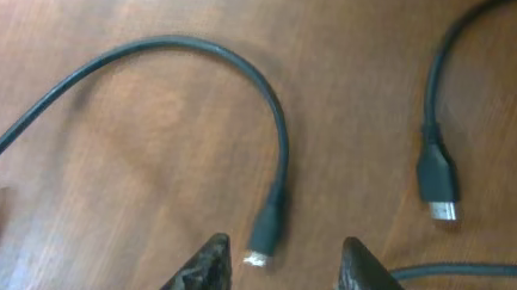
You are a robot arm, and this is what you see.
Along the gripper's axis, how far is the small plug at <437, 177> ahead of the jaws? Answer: 11 cm.
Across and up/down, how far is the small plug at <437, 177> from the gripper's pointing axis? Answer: Right: 8 cm / down: 5 cm.
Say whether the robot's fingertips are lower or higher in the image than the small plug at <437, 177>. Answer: Lower.
